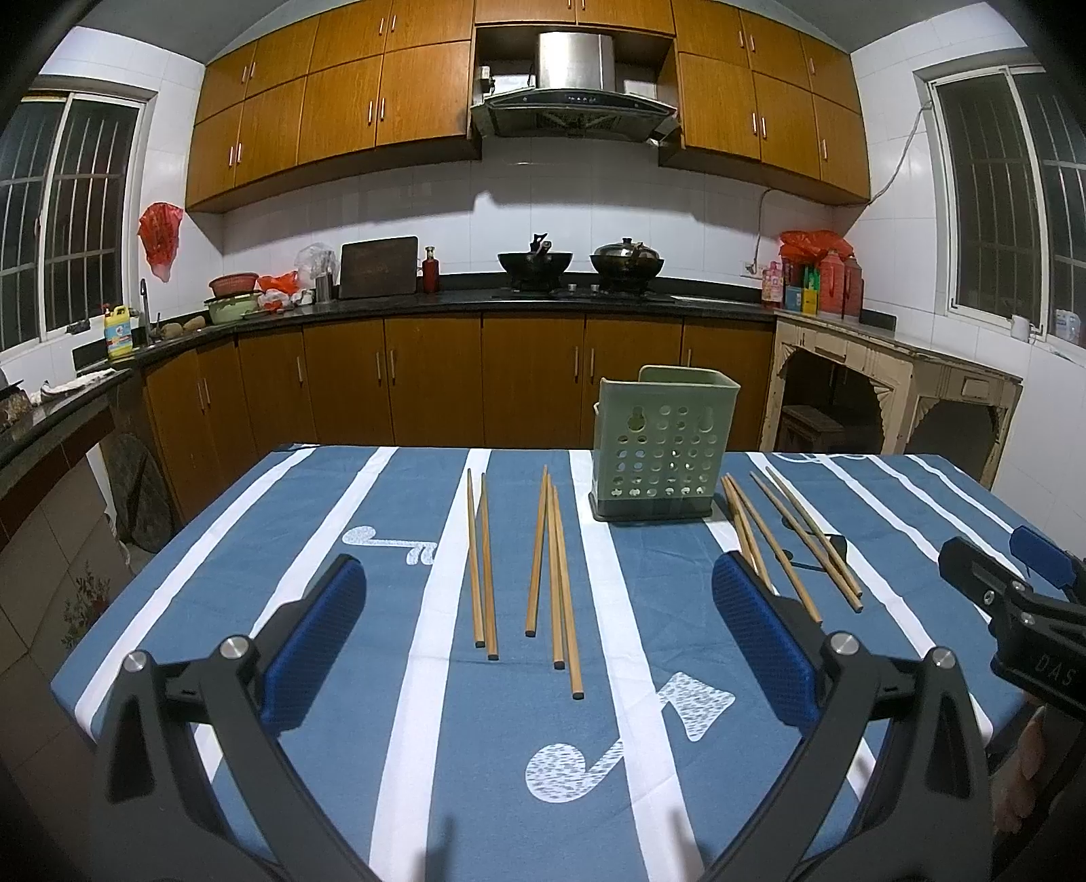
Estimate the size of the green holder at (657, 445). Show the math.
Real size: about 15.8 cm
Edge pixels: (659, 520), (669, 365)
Size in the image = sqrt((669 - 659)^2 + (520 - 365)^2) = 155 px
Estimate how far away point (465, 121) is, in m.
1.321
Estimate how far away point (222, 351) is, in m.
1.368
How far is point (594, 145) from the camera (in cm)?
167.2
